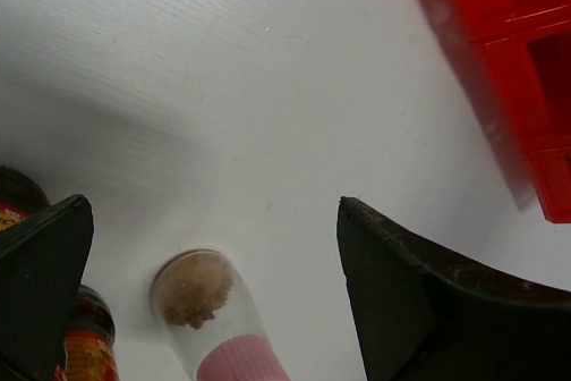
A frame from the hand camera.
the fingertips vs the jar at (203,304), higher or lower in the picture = Higher.
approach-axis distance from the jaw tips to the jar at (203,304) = 0.019 metres.
